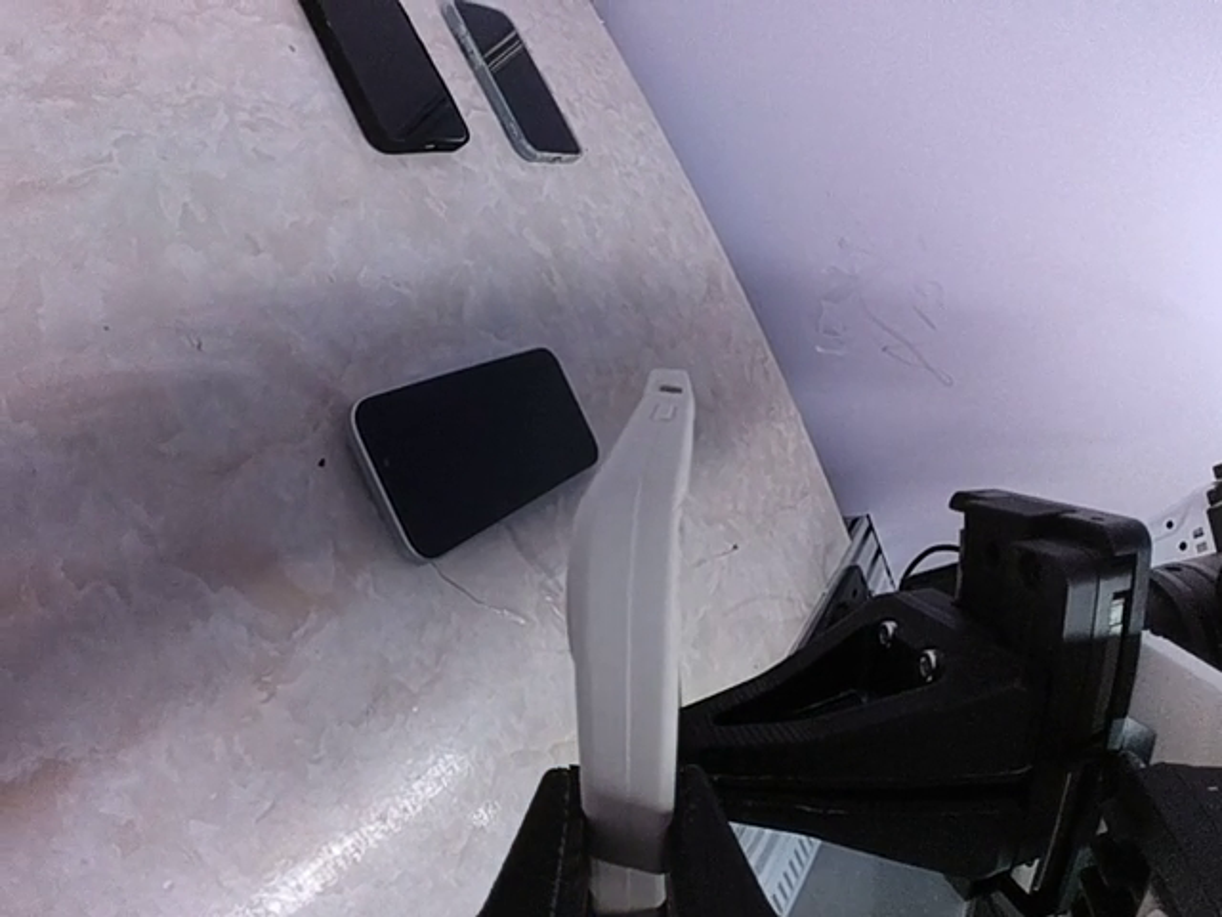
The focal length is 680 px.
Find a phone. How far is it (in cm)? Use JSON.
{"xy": [455, 449], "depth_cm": 28.7}
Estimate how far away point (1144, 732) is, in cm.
10.2
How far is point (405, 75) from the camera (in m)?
0.334
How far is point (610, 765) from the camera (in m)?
0.074
